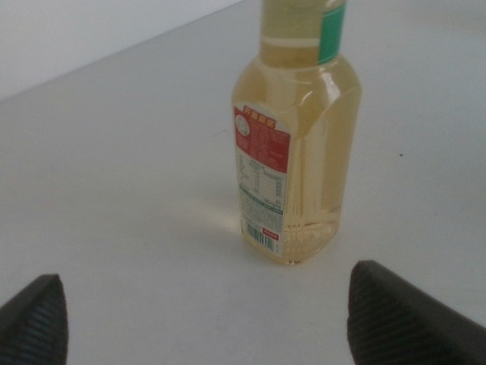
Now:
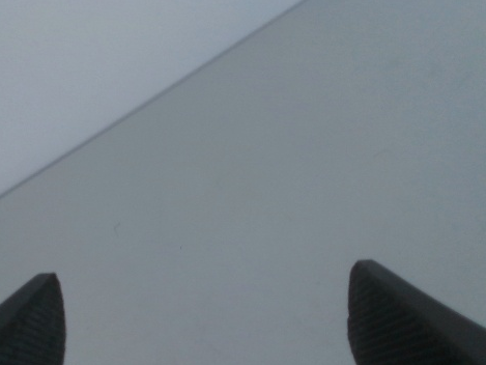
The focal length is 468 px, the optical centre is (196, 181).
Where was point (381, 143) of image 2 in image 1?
[202, 129]
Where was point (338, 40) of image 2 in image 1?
[172, 62]
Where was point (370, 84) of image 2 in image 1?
[197, 90]
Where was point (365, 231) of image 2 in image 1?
[177, 197]
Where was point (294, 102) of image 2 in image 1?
[125, 103]
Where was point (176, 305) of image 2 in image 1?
out of view
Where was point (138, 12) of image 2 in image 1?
out of view
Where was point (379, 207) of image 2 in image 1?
[194, 177]
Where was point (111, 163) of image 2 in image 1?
out of view
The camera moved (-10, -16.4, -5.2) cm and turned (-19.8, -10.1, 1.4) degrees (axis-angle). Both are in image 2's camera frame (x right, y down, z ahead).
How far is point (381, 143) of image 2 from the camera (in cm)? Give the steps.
In image 1: (202, 129)
Lens distortion: small
With the camera's turn undone = (202, 129) rotated by (19.8, 10.1, -1.4) degrees = (288, -53)
Disparity in y = -53 - 143 = -196 px
Pixels from centre = -53 - 181 = -234 px
Depth = (focal length * move down - pixels from centre * move ahead) / disparity = (468 * (-16.4) - (-234) * (-5.2)) / (-196) = (-7675.2 - 1216.8) / (-196) = -8892 / (-196) = 45.4 cm
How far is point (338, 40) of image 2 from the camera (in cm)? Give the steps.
In image 1: (172, 62)
Lens distortion: small
With the camera's turn undone = (172, 62) rotated by (19.8, 10.1, -1.4) degrees = (253, -138)
Disparity in y = -138 - 40 = -178 px
Pixels from centre = -138 - 181 = -319 px
Depth = (focal length * move down - pixels from centre * move ahead) / disparity = (468 * (-16.4) - (-319) * (-5.2)) / (-178) = (-7675.2 - 1658.8) / (-178) = -9334 / (-178) = 52.4 cm
